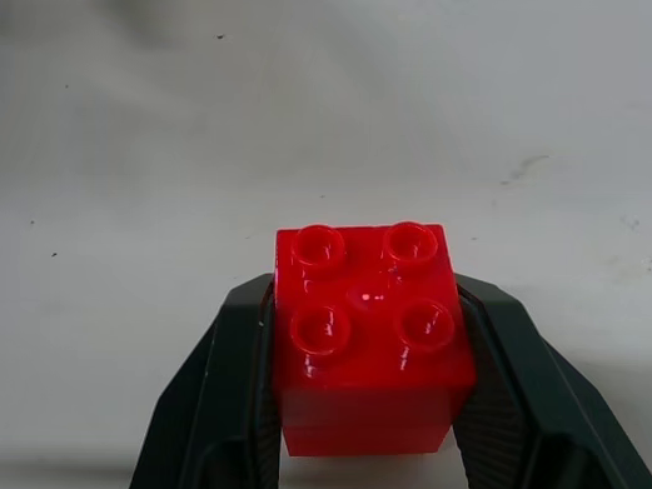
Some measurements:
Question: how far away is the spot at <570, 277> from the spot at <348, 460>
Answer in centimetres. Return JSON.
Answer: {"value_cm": 7.3}

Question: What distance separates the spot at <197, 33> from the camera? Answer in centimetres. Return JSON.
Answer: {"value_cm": 17.7}

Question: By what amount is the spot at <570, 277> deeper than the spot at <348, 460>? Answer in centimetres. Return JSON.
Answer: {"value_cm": 3.5}

